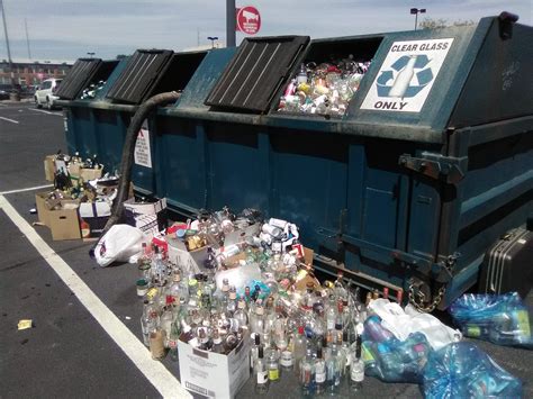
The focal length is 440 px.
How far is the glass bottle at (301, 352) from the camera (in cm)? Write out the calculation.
Edge pixels: (301, 325), (298, 374)
True size ≈ 30.9 cm
Size in pixels = √((301 - 298)² + (374 - 325)²) = 49 px
Depth = focal length × true size / size in pixels = 440 × 30.9 / 49 = 277.5 cm
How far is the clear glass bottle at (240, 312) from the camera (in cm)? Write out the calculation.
Edge pixels: (239, 299), (242, 327)
True size ≈ 18.5 cm
Size in pixels = √((242 - 239)² + (327 - 299)²) = 28 px
Depth = focal length × true size / size in pixels = 440 × 18.5 / 28 = 290.7 cm
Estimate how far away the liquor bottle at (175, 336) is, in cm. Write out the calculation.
Edge pixels: (176, 317), (173, 361)
True size ≈ 29.6 cm
Size in pixels = √((176 - 173)² + (361 - 317)²) = 44 px
Depth = focal length × true size / size in pixels = 440 × 29.6 / 44 = 296.0 cm
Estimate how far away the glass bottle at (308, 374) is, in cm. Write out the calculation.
Edge pixels: (307, 349), (308, 398)
True size ≈ 28.8 cm
Size in pixels = √((308 - 307)² + (398 - 349)²) = 49 px
Depth = focal length × true size / size in pixels = 440 × 28.8 / 49 = 258.6 cm
